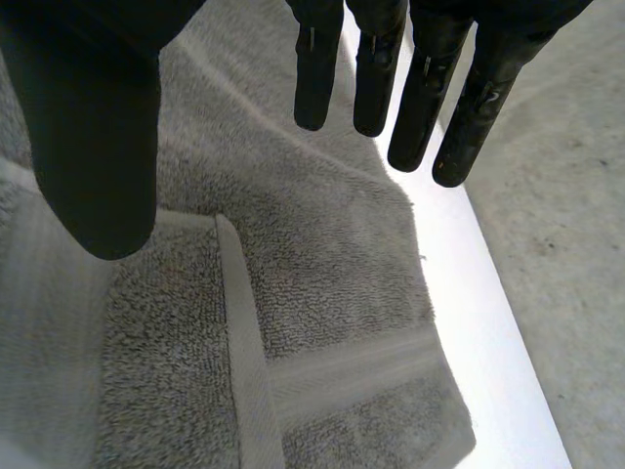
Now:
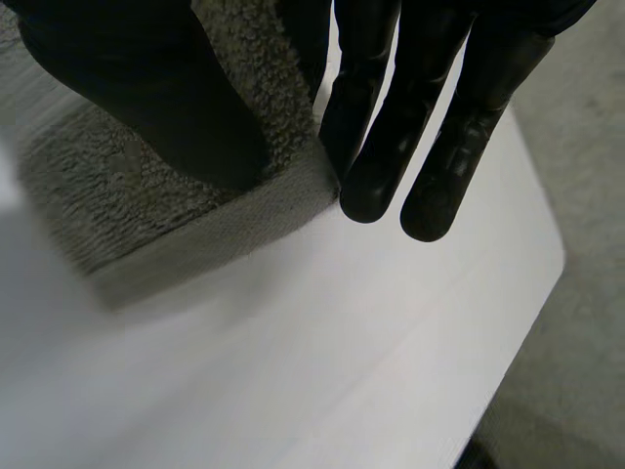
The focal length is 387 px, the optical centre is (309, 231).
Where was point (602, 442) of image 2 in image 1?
out of view
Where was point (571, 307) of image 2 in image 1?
out of view
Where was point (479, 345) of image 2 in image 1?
out of view
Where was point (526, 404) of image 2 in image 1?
out of view
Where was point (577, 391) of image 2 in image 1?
out of view
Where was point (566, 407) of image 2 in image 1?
out of view
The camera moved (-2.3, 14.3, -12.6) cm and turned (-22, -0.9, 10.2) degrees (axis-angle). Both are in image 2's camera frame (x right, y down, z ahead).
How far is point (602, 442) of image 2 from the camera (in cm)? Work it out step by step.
Match in image 1: out of view, so can't triangulate
Estimated depth ≈ 74.5 cm
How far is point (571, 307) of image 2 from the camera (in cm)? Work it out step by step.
Match in image 1: out of view, so can't triangulate
Estimated depth ≈ 69.9 cm
